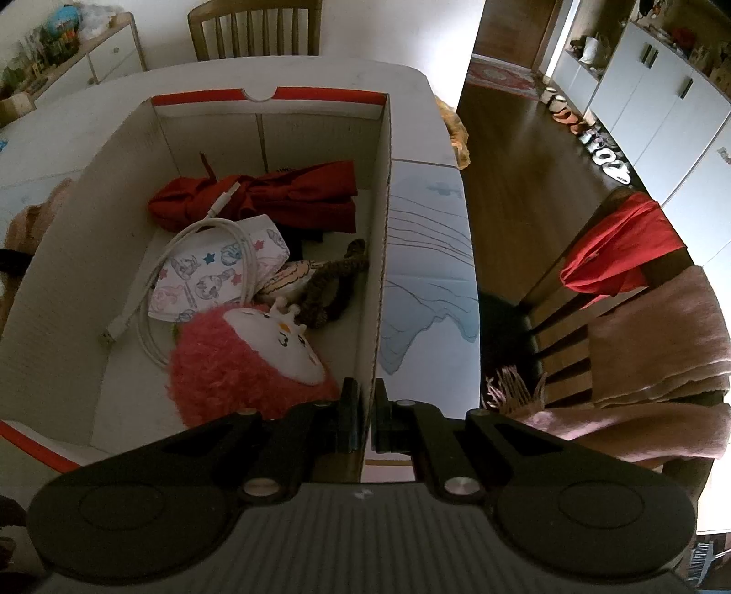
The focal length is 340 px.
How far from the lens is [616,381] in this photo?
355mm

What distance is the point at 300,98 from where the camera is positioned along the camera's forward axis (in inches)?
8.70

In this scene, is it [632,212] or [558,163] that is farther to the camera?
[558,163]

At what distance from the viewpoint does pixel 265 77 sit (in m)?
0.411

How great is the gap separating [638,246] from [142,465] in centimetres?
50.7

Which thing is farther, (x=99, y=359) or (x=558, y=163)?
(x=558, y=163)

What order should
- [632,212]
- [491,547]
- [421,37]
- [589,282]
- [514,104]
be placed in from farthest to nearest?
1. [514,104]
2. [421,37]
3. [589,282]
4. [632,212]
5. [491,547]

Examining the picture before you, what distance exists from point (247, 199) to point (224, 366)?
5.56 inches

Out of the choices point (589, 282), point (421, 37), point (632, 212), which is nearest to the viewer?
point (632, 212)

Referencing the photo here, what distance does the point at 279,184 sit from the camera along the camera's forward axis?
0.232m

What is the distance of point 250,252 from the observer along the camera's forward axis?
0.214 meters

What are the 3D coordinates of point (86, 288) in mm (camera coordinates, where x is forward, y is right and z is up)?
(186, -197, 12)

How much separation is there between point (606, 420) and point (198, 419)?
447 millimetres

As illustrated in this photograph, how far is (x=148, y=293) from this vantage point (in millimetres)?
239

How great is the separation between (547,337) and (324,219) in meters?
0.555

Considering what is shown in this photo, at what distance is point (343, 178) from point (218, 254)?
0.327ft

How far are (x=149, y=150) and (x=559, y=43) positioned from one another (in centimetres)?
295.9

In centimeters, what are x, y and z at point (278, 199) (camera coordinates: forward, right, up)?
(22.5, -5.8, 7.3)

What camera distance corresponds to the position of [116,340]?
0.713 ft

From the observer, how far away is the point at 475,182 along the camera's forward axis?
1.386 m

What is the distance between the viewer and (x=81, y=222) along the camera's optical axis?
17.2 centimetres

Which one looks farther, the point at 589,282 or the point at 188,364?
the point at 589,282

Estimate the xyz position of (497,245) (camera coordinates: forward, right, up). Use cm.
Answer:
(122.2, 51.8, 22.7)
